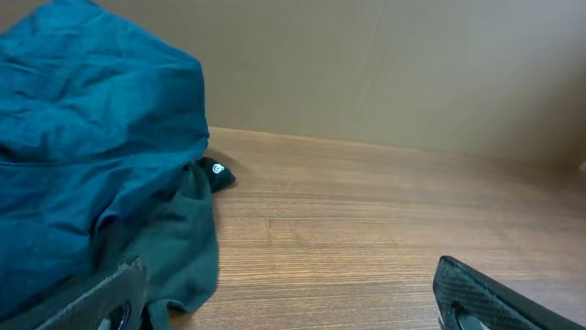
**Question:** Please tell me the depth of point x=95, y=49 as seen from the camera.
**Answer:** 0.325 m

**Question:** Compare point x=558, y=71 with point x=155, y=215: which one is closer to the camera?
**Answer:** Point x=155, y=215

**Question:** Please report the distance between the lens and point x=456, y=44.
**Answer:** 0.611 m

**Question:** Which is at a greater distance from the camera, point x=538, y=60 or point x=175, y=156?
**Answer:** Point x=538, y=60

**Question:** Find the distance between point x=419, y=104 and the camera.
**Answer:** 0.669 m

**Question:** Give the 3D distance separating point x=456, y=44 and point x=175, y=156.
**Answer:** 0.597 m

